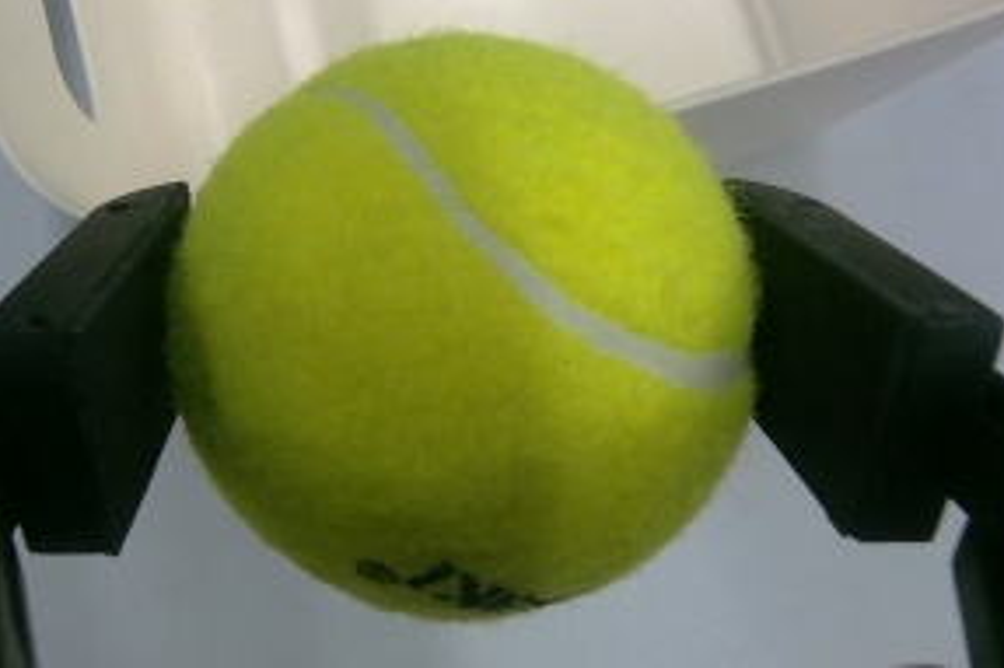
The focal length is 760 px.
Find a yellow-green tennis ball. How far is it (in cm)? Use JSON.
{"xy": [463, 274], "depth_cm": 7.3}
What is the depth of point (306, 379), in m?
0.075
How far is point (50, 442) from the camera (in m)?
0.072
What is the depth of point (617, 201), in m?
0.076
